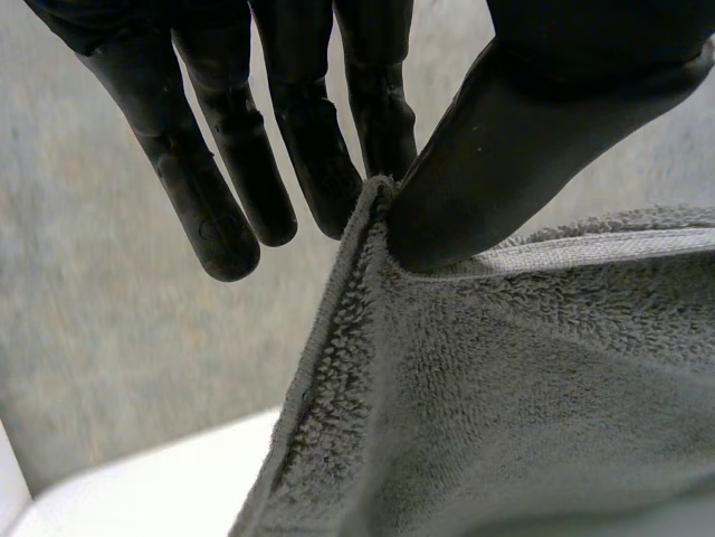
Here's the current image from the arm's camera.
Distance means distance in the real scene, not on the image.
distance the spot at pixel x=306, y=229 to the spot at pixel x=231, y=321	0.18 m
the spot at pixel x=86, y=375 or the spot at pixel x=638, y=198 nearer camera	the spot at pixel x=86, y=375
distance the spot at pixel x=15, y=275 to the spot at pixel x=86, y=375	0.16 m
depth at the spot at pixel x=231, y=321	0.66 m
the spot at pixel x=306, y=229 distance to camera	0.68 m
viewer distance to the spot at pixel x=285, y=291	0.68 m
